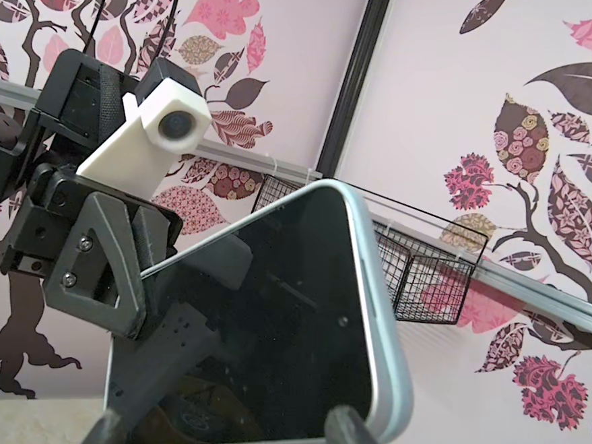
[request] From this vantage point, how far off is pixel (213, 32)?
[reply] It's 77.4 cm away.
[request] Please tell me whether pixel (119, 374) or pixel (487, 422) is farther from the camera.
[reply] Probably pixel (487, 422).
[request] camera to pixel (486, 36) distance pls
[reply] I'd say 78.0 cm.
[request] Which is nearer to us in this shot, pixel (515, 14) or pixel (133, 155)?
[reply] It's pixel (133, 155).
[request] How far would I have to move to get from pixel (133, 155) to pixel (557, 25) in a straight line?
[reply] roughly 68.3 cm
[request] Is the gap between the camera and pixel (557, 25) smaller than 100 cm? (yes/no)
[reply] Yes
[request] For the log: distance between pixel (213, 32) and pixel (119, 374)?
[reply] approx 68.7 cm
